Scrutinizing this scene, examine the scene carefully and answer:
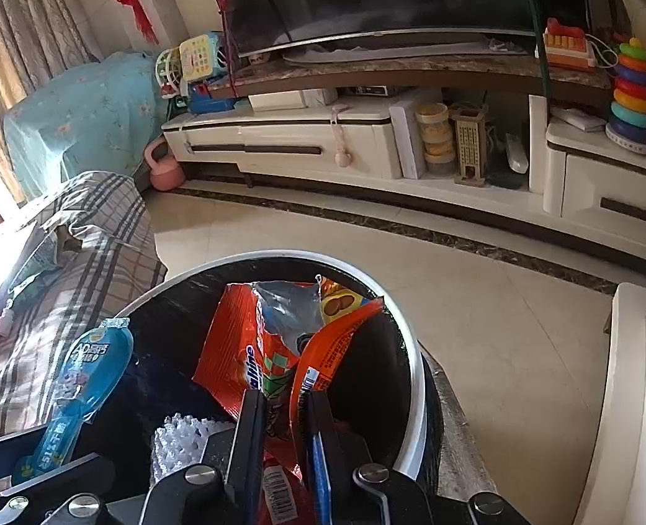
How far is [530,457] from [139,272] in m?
0.641

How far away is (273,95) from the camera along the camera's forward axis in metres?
1.160

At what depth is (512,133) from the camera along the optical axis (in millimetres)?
1008

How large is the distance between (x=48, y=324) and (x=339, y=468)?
300 mm

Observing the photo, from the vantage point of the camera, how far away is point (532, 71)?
66.8 cm

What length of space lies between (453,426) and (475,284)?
1.606 feet

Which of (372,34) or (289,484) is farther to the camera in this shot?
(372,34)

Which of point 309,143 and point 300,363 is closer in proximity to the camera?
point 300,363

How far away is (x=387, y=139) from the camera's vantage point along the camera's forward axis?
0.982 meters

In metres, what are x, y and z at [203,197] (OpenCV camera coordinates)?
(-0.496, -0.284, 1.546)

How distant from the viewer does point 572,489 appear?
17.12 inches

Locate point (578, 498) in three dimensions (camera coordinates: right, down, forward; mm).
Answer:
(424, 351, 418)

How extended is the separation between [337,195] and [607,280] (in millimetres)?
858

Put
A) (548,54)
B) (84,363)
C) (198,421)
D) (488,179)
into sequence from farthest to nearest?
(488,179)
(548,54)
(198,421)
(84,363)

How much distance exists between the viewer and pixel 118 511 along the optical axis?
61 mm

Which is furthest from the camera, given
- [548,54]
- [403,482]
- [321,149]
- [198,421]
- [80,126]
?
[80,126]

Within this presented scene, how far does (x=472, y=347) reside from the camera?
708 millimetres

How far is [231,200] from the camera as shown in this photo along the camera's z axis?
4.755 ft

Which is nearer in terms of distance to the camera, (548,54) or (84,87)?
(548,54)

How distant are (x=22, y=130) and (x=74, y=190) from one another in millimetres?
1652

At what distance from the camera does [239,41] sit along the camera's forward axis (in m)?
1.261

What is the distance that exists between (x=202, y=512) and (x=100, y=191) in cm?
63.8

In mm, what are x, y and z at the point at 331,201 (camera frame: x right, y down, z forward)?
(28, -198, 1245)
